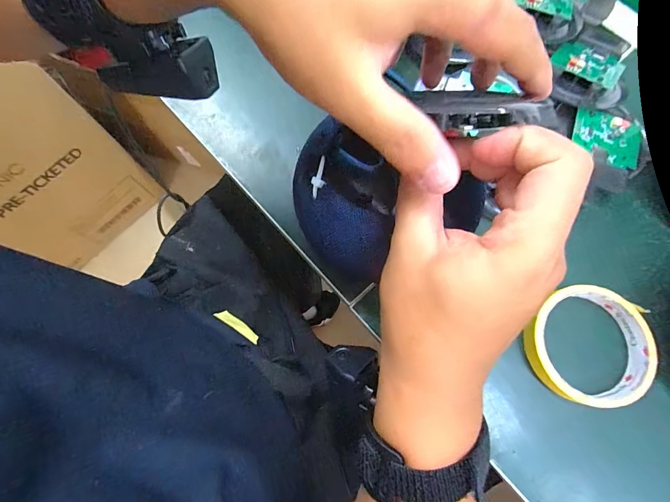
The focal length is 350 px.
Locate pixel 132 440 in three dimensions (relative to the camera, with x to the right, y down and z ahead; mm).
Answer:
(-142, 134, 244)

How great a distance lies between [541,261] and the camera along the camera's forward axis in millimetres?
138

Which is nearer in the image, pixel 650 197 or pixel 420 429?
pixel 420 429

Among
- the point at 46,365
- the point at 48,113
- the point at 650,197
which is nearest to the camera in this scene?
the point at 46,365

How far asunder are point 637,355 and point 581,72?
0.247 meters

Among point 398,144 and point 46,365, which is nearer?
point 398,144

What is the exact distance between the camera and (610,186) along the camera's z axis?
11.60 inches

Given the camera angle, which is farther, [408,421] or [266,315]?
[266,315]

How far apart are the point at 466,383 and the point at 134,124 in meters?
1.126

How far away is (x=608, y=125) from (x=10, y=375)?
18.97 inches

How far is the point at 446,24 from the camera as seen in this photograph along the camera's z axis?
0.144 meters

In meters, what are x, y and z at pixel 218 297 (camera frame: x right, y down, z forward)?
(-0.142, 0.056, 0.425)

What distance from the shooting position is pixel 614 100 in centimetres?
30.9

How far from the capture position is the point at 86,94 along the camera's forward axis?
3.015 ft

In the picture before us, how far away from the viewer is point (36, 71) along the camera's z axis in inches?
28.44

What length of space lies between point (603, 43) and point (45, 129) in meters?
1.039

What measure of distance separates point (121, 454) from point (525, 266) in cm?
27.1

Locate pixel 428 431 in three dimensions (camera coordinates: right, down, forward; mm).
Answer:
(47, 90, 173)

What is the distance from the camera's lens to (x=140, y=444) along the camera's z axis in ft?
0.807

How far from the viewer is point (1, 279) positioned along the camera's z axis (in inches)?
8.55

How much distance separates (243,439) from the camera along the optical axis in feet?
1.027

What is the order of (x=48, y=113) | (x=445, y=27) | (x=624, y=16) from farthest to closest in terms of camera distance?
(x=48, y=113) > (x=624, y=16) > (x=445, y=27)

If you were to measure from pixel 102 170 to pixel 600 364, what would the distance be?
3.583 feet
